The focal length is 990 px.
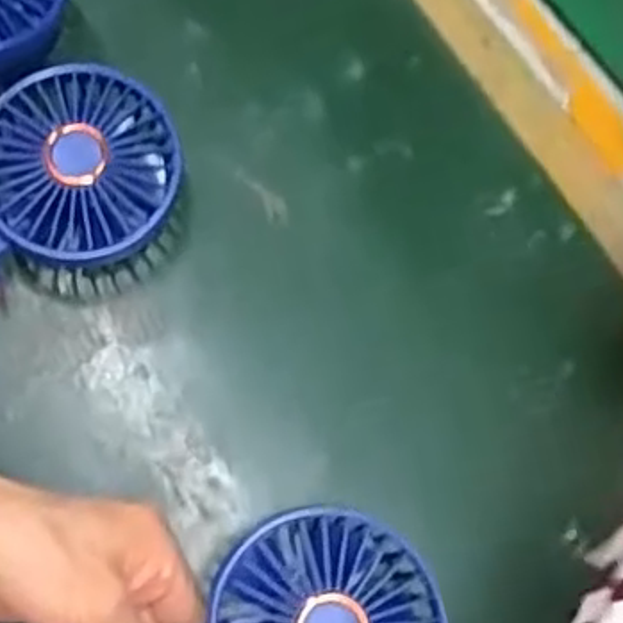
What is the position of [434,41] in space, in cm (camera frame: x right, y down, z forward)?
(5.7, -12.9, 48.8)

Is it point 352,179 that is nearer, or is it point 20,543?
point 20,543

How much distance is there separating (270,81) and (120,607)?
0.25m

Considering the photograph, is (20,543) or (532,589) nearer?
(20,543)

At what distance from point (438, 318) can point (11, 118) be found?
0.693ft

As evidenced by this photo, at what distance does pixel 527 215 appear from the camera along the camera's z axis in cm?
47.3

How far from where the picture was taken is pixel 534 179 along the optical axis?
47.6 centimetres

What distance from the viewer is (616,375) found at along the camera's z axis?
1.505 ft

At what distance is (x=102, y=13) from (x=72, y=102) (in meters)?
0.08

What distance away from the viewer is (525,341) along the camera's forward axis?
466mm

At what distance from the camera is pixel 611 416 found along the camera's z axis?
0.45m

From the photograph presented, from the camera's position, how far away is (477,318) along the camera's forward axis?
0.47 metres

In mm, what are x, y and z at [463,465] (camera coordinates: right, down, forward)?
(65, 68, 458)

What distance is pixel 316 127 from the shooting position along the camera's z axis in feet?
1.54

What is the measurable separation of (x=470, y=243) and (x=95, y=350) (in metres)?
0.18

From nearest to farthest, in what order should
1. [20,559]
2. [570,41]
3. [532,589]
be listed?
1. [20,559]
2. [532,589]
3. [570,41]

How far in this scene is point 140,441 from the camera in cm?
42.5

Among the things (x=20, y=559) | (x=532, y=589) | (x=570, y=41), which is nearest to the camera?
(x=20, y=559)

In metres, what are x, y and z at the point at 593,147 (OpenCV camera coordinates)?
(0.125, -0.075, 0.474)

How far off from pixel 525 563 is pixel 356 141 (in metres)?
0.20

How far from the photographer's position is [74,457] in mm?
420

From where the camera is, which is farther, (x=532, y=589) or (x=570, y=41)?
(x=570, y=41)
